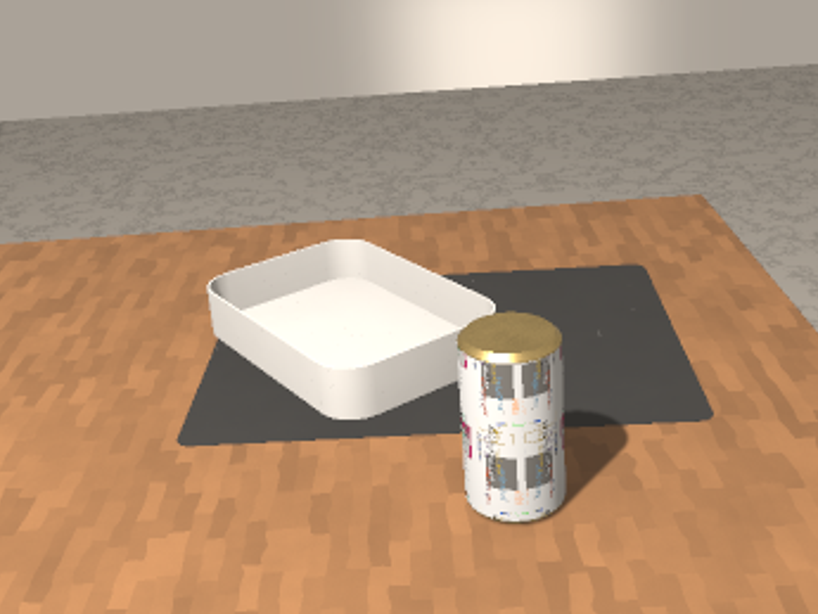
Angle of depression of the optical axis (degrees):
25
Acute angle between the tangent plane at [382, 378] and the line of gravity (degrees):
0
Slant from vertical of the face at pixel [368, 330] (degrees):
90
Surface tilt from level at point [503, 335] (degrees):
0
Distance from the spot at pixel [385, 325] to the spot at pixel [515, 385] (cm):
33
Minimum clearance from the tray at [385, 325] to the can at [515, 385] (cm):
12
